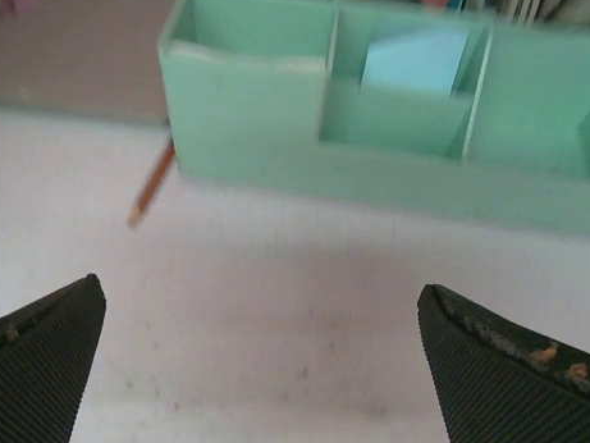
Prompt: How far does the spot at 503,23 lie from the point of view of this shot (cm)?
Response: roughly 26.6 cm

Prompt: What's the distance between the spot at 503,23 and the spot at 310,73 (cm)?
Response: roughly 10.7 cm

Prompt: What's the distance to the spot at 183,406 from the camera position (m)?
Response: roughly 0.235 m

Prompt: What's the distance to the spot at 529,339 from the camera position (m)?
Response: roughly 0.101 m

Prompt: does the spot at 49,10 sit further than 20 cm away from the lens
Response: yes

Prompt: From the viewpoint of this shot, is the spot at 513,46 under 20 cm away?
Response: no

